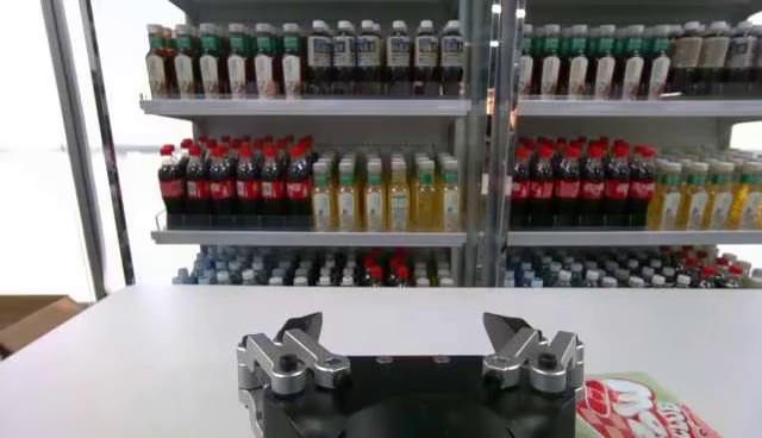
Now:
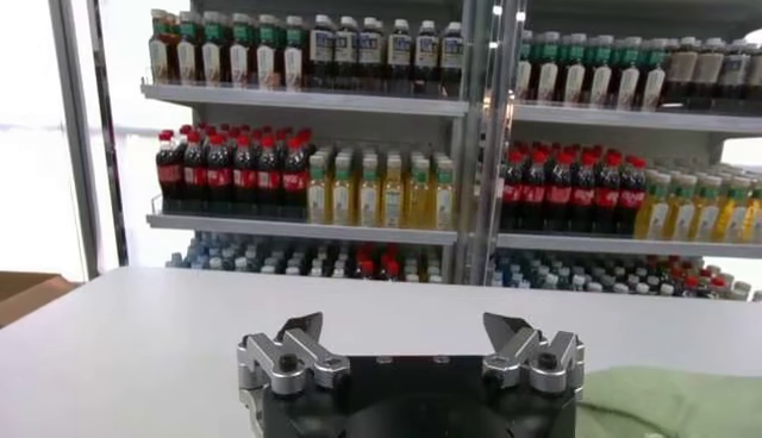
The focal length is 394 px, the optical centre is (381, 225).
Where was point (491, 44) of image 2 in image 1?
[491, 41]
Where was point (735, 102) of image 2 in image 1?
[743, 86]
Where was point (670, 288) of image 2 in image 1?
[687, 279]
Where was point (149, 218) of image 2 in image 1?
[154, 234]
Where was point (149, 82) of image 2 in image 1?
[148, 98]
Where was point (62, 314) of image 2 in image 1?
[69, 339]
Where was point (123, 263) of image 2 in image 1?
[129, 281]
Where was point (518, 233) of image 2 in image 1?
[528, 231]
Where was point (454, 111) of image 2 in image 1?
[456, 110]
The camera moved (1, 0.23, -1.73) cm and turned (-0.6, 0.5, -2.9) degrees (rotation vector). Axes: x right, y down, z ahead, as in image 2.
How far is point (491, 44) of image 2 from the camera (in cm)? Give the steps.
In image 1: (491, 41)
Lens distortion: small
Corrected for the turn = (491, 41) rotated by (0.6, -0.5, 2.9) degrees = (497, 42)
Parallax in x = 497 - 491 = 6 px, too small to triangulate
Estimated depth ≈ 92.9 cm
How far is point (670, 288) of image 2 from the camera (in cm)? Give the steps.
In image 1: (687, 279)
Lens distortion: small
Corrected for the turn = (687, 279) rotated by (0.6, -0.5, 2.9) degrees = (678, 290)
Parallax in x = 678 - 670 = 8 px, too small to triangulate
Estimated depth ≈ 119.1 cm
